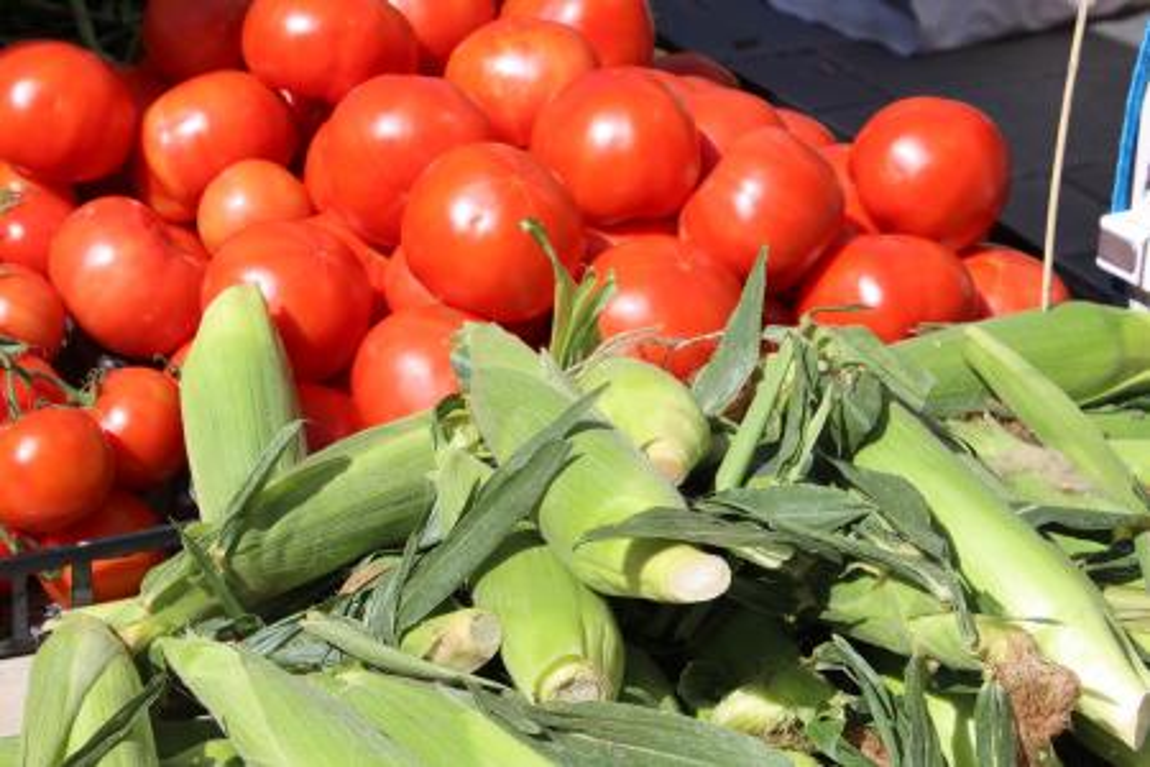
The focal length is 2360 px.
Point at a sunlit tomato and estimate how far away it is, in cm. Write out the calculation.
Location: (890, 285)
Edge pixels: (801, 290), (972, 285)
Span in pixels = sqrt((972 - 801)**2 + (290 - 285)**2) = 171 px
Physical span ~ 9.3 cm
Distance = focal length * physical span / span in pixels = 2360 * 9.3 / 171 = 128.4 cm
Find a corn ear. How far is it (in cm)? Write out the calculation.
Location: (550, 625)
Edge pixels: (499, 548), (601, 699)
Span in pixels = sqrt((601 - 499)**2 + (699 - 548)**2) = 182 px
Physical span ~ 7.3 cm
Distance = focal length * physical span / span in pixels = 2360 * 7.3 / 182 = 94.7 cm
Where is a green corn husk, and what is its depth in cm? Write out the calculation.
Location: (586, 476)
Edge pixels: (463, 331), (688, 602)
Span in pixels = sqrt((688 - 463)**2 + (602 - 331)**2) = 352 px
Physical span ~ 14.3 cm
Distance = focal length * physical span / span in pixels = 2360 * 14.3 / 352 = 95.9 cm
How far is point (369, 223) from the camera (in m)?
1.302
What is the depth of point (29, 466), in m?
1.128
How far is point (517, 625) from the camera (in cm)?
94.5
